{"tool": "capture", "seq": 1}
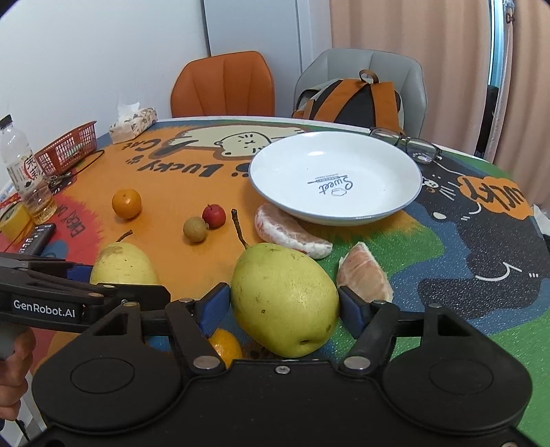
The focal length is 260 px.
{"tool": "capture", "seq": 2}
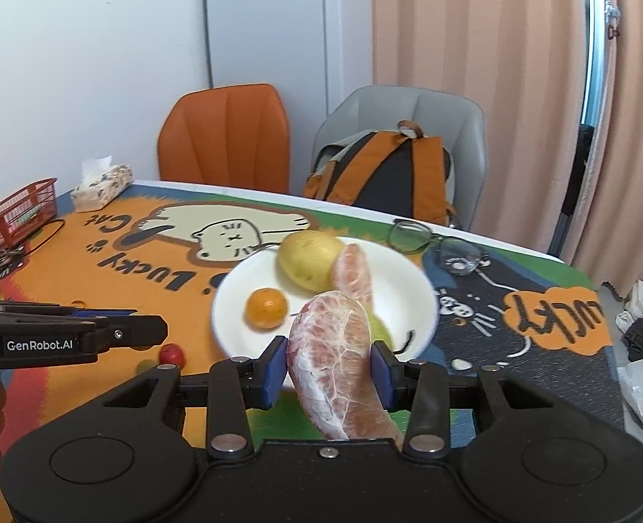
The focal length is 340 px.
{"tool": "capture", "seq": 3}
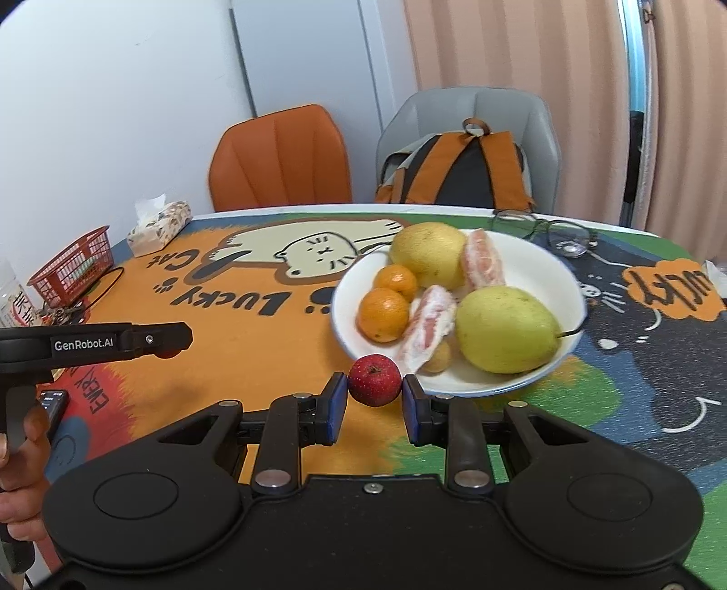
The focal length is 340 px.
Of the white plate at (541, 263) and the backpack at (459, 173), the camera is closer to the white plate.
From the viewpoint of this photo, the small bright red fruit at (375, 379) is 13.6 centimeters away.
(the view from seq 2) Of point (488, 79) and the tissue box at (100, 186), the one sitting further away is point (488, 79).
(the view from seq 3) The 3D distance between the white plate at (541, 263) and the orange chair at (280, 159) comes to 100.0 centimeters.
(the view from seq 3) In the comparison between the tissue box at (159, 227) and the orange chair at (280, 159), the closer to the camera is the tissue box.
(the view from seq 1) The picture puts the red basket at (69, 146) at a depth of 50.5 centimeters.
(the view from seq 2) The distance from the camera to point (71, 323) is 11.6 centimeters.
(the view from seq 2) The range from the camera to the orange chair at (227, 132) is 110.0 centimeters.
